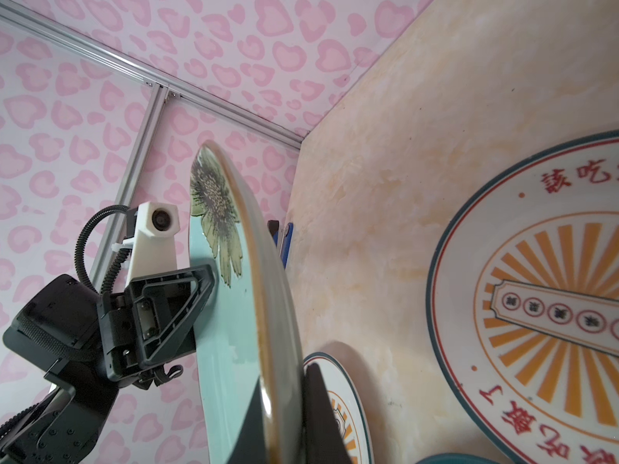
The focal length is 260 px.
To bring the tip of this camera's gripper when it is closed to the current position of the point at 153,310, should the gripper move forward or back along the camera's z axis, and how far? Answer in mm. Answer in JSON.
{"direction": "forward", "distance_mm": 103}

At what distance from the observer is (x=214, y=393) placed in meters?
0.17

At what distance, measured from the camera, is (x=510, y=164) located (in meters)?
0.22

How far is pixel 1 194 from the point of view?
1.640 ft

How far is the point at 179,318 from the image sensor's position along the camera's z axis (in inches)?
7.26

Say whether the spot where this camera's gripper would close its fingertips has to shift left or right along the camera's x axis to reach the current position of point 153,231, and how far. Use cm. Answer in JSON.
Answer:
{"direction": "left", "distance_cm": 13.8}

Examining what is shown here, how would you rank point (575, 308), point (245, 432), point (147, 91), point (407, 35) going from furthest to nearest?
point (147, 91) > point (407, 35) > point (575, 308) > point (245, 432)

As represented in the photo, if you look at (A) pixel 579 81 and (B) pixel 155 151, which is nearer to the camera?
(A) pixel 579 81

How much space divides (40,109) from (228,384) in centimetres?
77.2

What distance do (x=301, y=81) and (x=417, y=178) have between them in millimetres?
414

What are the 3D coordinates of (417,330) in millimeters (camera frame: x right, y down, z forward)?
(101, 87, 256)

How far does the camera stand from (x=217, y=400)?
16.4 cm

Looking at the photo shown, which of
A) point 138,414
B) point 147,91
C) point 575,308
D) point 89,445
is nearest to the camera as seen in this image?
point 575,308

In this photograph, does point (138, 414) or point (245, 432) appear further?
point (138, 414)

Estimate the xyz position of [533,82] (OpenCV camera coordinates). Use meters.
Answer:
(0.175, -0.111, 0.223)

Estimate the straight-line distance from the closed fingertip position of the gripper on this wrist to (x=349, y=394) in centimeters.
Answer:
23.3

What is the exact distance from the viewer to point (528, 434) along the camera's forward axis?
0.524ft

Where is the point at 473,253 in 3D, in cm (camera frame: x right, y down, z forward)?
(12.9, 1.6, 22.0)

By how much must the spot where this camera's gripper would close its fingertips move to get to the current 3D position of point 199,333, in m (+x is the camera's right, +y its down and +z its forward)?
(-0.077, 0.024, 0.103)

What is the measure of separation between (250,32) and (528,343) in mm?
596

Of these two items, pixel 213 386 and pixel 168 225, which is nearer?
pixel 213 386

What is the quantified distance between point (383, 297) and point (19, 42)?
0.91 m

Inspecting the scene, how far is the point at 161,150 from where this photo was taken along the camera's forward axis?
0.65m

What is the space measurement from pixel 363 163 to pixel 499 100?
0.632 feet

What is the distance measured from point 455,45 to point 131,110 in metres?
0.70

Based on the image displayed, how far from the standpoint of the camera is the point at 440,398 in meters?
0.22

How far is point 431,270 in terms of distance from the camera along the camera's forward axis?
9.38 inches
